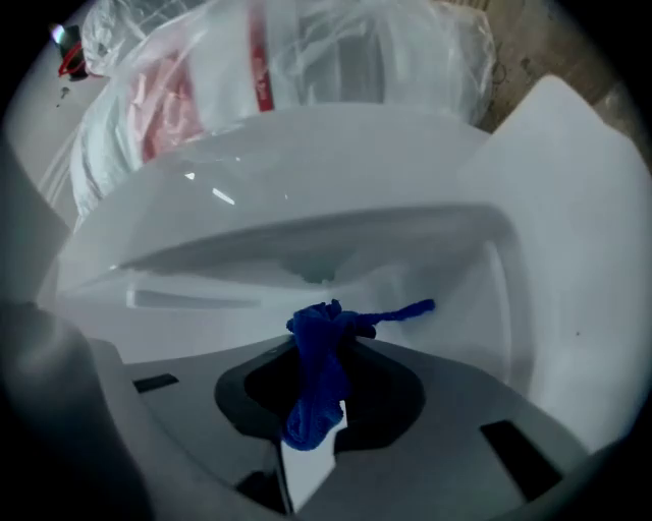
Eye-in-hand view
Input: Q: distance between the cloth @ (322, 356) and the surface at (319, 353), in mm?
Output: Around 3 mm, point to point.
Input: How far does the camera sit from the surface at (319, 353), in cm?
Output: Approximately 8.3 cm.
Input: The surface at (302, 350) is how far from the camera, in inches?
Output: 3.2 in or so.
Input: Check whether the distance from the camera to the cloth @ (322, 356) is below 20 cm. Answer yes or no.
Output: Yes.
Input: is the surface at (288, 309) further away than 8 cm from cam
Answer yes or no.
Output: Yes.
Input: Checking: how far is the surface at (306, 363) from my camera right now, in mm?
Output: 80 mm or so.
